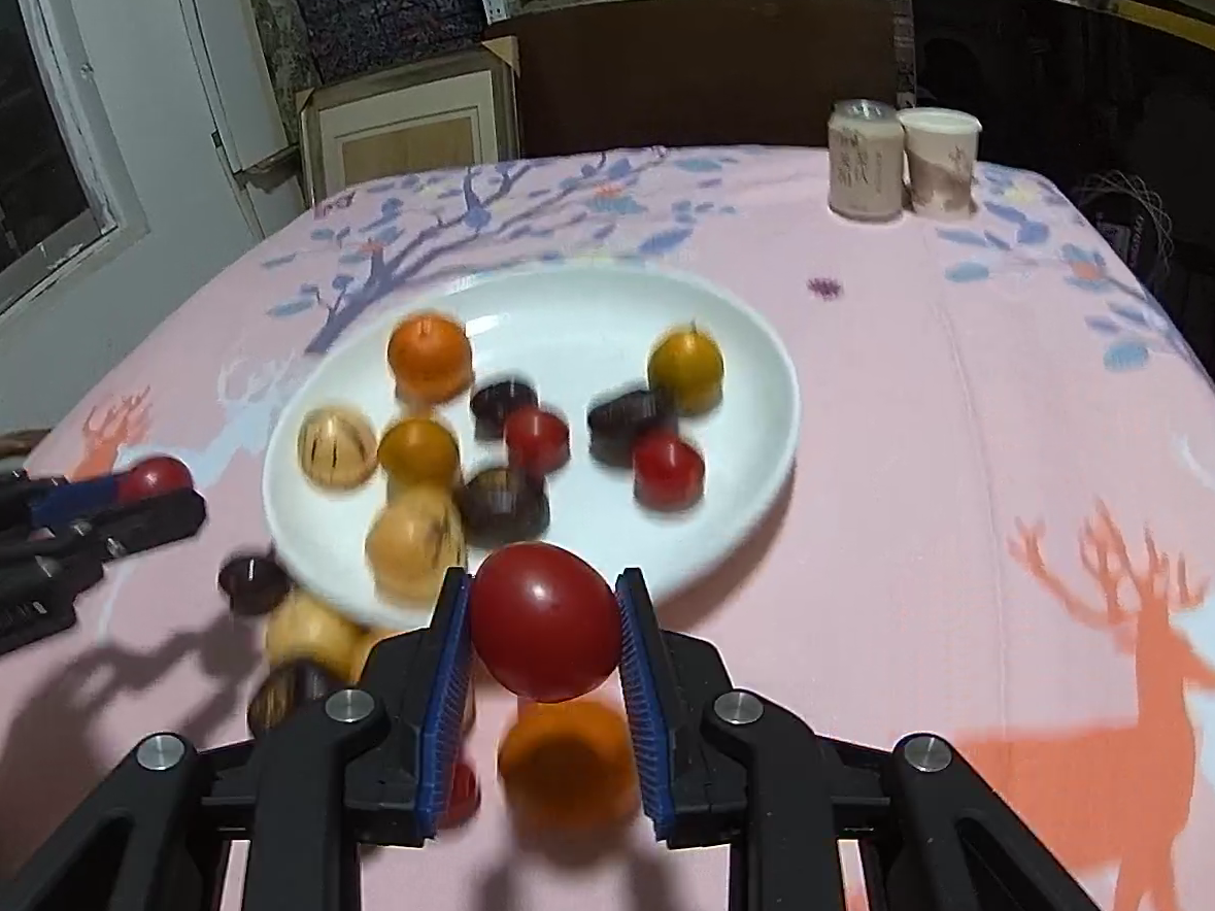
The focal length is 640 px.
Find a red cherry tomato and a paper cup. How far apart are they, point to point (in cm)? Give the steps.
Red cherry tomato: pixel (544, 619), depth ≈ 10.2 cm
Paper cup: pixel (940, 140), depth ≈ 39.3 cm
Difference across the image ≈ 40.4 cm
Depth difference = 39.3 - 10.2 = 29.1 cm
Distance = √(difference across the image² + depth difference²) = √(40.4² + 29.1²) = 49.8 cm
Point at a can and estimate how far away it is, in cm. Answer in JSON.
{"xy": [865, 136], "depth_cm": 41.3}
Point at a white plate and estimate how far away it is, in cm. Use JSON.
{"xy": [573, 327], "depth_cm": 38.0}
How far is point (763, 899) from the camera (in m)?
0.044
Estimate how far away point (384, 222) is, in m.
0.626
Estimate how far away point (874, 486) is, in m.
0.257
